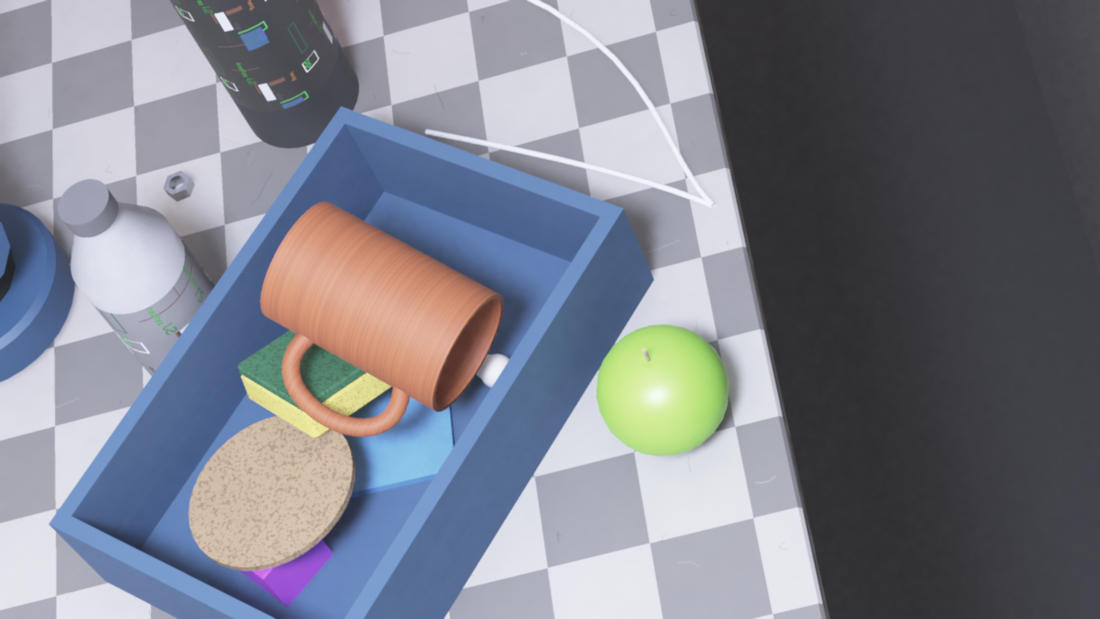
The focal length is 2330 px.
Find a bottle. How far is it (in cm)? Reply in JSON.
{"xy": [133, 269], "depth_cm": 128.7}
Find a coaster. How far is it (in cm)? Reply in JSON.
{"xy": [270, 495], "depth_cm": 128.1}
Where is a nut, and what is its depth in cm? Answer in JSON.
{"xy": [177, 181], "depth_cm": 147.7}
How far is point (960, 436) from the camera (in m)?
2.004
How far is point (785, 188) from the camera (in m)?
2.188
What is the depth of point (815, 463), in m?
2.028
